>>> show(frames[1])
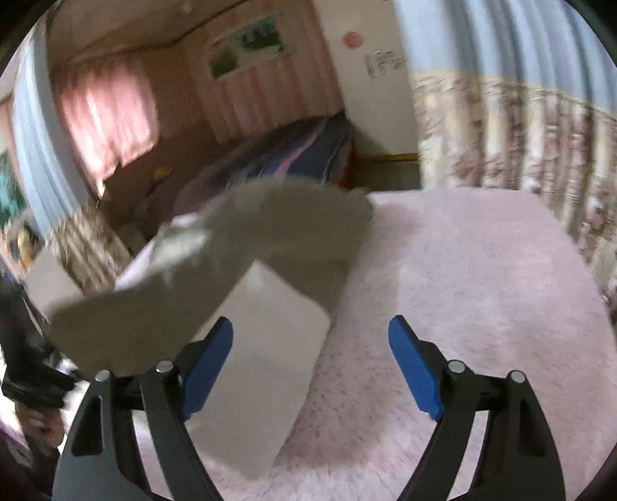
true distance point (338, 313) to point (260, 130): 11.4 ft
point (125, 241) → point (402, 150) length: 9.9 ft
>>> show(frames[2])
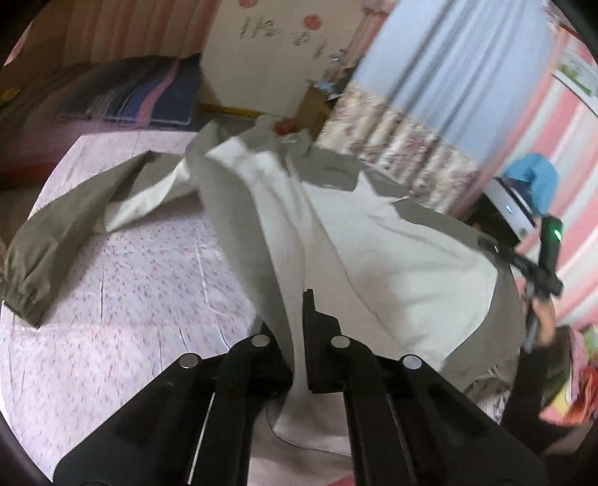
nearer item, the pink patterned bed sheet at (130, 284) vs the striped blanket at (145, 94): The pink patterned bed sheet
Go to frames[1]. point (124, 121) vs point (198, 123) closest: Point (124, 121)
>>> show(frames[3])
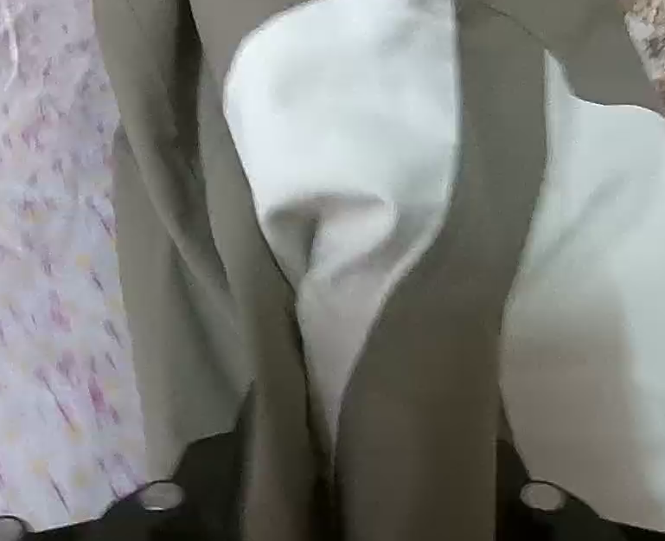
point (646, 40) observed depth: 1.9 ft
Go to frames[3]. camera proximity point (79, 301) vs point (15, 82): Point (79, 301)
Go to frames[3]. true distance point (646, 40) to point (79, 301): 2.3 ft
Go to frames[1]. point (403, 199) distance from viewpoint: 1.4 ft
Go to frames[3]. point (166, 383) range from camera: 0.5 ft
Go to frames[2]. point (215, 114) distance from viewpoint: 7.2 ft
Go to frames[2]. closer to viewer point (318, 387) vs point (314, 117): Point (318, 387)
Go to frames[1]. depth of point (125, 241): 6.1 ft
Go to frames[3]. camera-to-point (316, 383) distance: 0.3 ft
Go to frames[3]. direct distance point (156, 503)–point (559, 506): 0.2 ft
